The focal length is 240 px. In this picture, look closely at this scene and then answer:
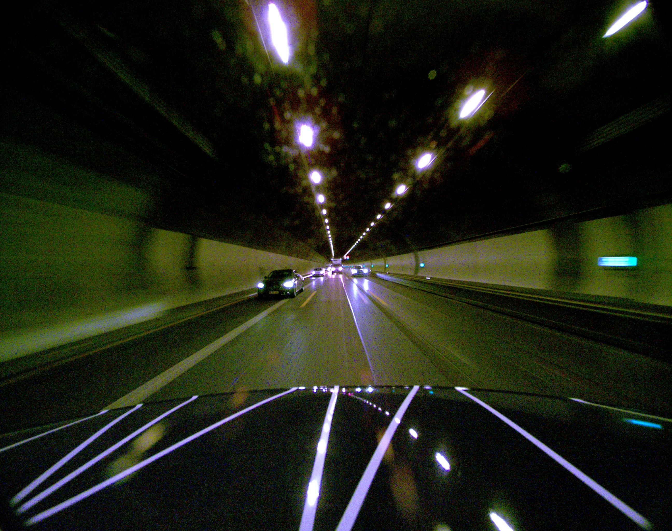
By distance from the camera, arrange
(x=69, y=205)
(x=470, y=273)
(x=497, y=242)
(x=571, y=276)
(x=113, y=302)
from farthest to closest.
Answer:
(x=470, y=273) → (x=497, y=242) → (x=571, y=276) → (x=113, y=302) → (x=69, y=205)

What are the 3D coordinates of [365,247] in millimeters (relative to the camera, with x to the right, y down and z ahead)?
(7647, -5450, 63952)

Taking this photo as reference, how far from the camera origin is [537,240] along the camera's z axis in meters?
11.9

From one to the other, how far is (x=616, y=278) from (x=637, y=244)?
52.1 inches

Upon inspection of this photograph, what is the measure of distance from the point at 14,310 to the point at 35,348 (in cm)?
80

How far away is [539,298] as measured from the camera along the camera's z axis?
9.88 m

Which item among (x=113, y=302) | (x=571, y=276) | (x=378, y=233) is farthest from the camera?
(x=378, y=233)

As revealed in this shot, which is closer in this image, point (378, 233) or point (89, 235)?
point (89, 235)

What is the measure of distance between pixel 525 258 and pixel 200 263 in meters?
16.9

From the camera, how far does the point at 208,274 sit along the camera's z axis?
11.9 metres

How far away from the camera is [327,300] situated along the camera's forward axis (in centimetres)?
1155

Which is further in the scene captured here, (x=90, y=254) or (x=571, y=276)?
(x=571, y=276)

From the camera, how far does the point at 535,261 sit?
1218 centimetres

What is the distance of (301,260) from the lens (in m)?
42.5

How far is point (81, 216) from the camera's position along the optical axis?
5.45 m

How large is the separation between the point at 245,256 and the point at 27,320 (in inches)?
486

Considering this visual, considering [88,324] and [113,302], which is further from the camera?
[113,302]

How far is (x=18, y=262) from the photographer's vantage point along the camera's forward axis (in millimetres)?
4519

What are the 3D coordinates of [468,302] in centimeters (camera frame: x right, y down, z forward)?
(478, 125, 863)

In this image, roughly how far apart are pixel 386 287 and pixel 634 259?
10.9 m

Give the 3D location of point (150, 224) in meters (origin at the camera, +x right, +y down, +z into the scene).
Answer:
(-5.85, -1.36, 7.39)

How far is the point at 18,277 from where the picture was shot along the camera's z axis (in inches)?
178

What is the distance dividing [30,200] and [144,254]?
2983mm
